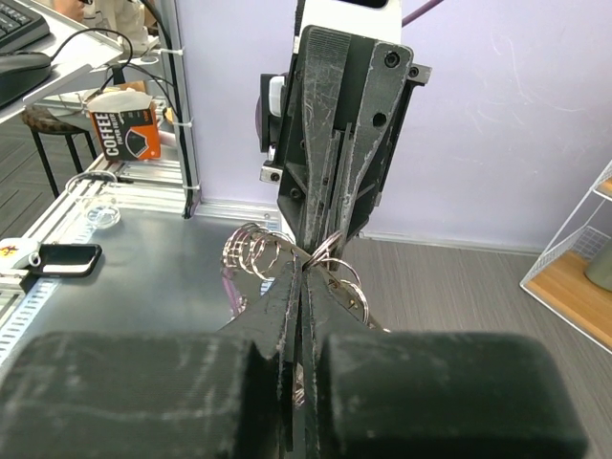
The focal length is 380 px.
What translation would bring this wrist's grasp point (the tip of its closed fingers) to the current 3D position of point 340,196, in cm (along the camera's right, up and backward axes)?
(1.8, 3.3, -2.6)

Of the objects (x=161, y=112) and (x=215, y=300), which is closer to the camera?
(x=215, y=300)

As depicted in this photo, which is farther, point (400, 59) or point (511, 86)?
point (511, 86)

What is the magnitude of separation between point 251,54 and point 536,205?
668mm

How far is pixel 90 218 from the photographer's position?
0.77 m

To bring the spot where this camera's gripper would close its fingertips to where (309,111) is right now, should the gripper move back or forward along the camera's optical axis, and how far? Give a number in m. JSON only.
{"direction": "forward", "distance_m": 0.039}

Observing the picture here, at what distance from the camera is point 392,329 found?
2.091 ft

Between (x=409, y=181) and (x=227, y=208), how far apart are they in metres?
0.40

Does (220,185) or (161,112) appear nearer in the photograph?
(220,185)

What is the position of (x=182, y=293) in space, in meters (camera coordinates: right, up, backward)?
(-0.220, -0.112, -0.655)

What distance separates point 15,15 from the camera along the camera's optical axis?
1.509 feet

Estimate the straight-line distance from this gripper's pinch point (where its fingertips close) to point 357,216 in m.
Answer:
0.08

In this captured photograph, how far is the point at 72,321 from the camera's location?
593 millimetres

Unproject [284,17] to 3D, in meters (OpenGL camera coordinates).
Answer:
(-0.036, 0.336, -0.592)

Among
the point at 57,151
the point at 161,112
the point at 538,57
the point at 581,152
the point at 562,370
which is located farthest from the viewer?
the point at 57,151

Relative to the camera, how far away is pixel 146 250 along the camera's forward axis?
72.2 centimetres

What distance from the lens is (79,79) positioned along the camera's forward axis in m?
0.56

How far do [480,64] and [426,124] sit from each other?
13.0 centimetres

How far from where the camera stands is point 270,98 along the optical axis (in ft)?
1.84

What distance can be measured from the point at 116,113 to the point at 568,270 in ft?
3.43

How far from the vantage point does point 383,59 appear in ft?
0.62

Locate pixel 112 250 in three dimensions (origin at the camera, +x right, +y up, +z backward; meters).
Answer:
(-0.374, -0.040, -0.713)

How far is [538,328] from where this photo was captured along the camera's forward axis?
0.66m

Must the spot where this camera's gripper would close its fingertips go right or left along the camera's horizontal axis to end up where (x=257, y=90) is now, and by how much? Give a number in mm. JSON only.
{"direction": "left", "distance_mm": 86}

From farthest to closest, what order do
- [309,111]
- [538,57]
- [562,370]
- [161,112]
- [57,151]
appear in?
[57,151] > [161,112] > [538,57] > [309,111] > [562,370]

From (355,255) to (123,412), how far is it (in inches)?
29.25

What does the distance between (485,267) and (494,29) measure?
0.44 m
